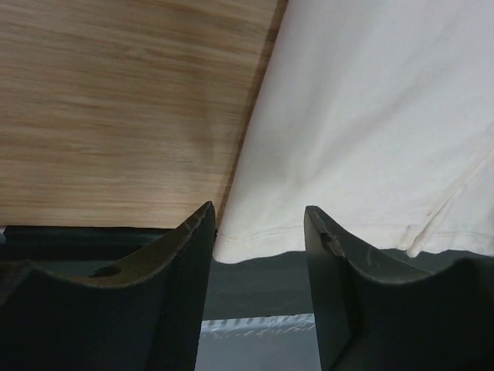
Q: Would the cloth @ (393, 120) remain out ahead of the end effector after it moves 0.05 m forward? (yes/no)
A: No.
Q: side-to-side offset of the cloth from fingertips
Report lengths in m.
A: 0.064 m right.
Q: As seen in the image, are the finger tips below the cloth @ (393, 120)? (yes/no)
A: Yes.
